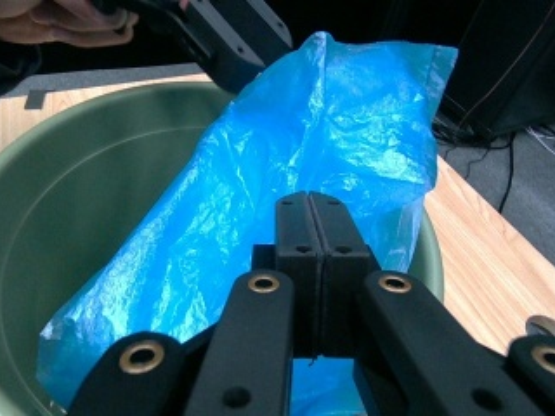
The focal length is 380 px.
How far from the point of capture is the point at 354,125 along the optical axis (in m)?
0.14

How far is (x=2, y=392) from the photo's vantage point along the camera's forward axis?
11.8 centimetres

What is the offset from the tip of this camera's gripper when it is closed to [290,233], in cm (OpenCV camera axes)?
(-0.3, -0.1, -2.6)

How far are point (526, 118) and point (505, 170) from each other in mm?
259

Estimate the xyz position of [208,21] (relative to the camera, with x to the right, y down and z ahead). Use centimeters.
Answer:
(-3.2, -8.7, 17.3)

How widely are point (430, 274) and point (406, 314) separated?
0.425 ft

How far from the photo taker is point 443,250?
0.44 m

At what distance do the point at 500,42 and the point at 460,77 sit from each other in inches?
7.14

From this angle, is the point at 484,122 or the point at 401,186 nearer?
the point at 401,186

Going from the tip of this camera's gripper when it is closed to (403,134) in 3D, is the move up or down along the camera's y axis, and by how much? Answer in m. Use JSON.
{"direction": "up", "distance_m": 0.034}

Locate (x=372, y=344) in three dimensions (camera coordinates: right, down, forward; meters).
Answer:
(0.017, 0.025, 0.070)

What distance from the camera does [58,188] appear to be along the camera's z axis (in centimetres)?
21.1

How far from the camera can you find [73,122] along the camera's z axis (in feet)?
0.68

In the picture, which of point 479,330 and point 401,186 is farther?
point 479,330

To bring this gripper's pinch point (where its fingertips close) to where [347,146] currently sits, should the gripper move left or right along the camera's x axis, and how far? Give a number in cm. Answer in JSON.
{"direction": "right", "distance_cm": 2.0}

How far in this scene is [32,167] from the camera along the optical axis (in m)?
0.19

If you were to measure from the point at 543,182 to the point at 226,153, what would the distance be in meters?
1.79

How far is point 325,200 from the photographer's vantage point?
0.360 feet

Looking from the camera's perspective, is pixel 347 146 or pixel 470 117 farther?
pixel 470 117

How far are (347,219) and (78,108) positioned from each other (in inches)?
7.16

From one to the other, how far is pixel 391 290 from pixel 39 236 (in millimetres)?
200

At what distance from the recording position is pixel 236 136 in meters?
0.15

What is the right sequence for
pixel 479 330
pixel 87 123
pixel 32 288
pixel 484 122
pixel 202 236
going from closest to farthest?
pixel 202 236 → pixel 32 288 → pixel 87 123 → pixel 479 330 → pixel 484 122

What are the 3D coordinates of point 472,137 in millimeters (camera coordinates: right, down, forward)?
(840, -303, 1638)

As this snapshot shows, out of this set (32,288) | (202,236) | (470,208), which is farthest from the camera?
(470,208)

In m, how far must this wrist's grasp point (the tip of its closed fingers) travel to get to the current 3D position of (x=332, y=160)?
0.04

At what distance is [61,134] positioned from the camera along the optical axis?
203 millimetres
